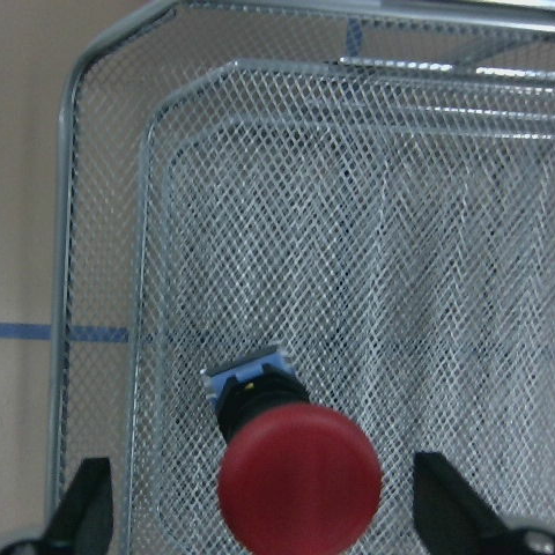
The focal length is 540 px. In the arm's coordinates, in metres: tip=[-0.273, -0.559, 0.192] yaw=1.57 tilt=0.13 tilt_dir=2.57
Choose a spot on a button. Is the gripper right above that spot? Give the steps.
Button: at (302, 475)
Spot straight below the gripper: (259, 471)
Gap right in the image ~ 0.005 m
Gap up in the image ~ 0.012 m
Image right, in the arm's axes = (cos(yaw), sin(yaw)) = (cos(1.57), sin(1.57)) = (0.001, 1.000)
Image up, in the arm's axes = (-sin(yaw), cos(yaw)) = (-1.000, 0.001)
Move = gap right * image right + gap up * image up = 0.005 * (0.001, 1.000) + 0.012 * (-1.000, 0.001) = (-0.012, 0.005) m
New position = tip + move = (-0.273, -0.559) + (-0.012, 0.005) = (-0.285, -0.554) m
Length of the move = sqrt((-0.012)**2 + 0.005**2) = 0.013 m
Lined up (within 0.02 m)? 0.013 < 0.02, so yes
